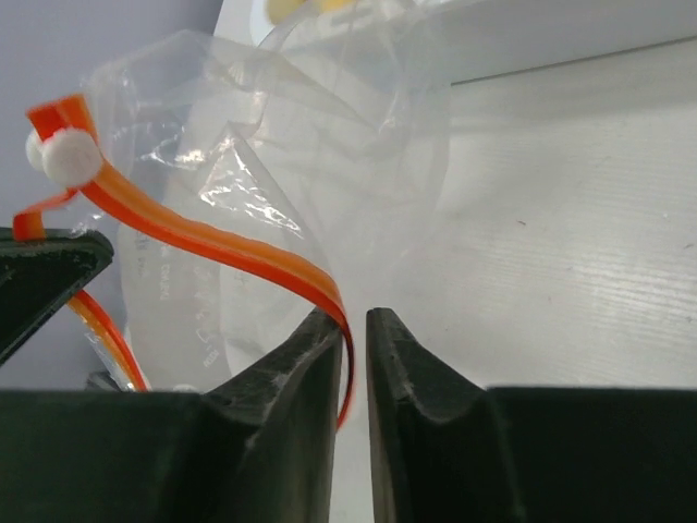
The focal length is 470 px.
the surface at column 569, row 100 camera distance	349 millimetres
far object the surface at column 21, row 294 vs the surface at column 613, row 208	The surface at column 613, row 208
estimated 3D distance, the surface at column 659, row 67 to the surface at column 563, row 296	172 millimetres
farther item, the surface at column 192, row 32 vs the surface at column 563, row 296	The surface at column 192, row 32
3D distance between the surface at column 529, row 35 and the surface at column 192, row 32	528 millimetres
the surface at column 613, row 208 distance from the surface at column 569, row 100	93 millimetres
